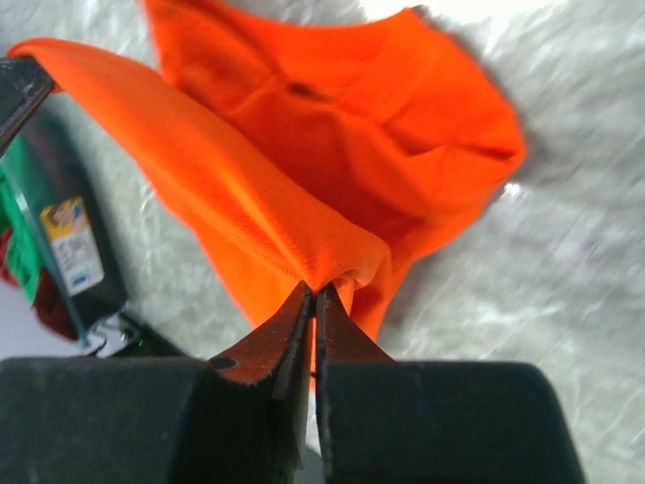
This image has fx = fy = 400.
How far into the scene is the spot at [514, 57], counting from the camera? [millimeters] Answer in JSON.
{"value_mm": 154}
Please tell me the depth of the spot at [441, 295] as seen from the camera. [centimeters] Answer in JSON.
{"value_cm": 22.4}
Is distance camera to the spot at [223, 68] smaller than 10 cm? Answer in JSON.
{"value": false}
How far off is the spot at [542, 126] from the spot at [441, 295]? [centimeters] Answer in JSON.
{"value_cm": 10.4}
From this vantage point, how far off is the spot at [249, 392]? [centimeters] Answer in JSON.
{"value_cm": 4.6}
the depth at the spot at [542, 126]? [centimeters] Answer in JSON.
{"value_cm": 15.7}
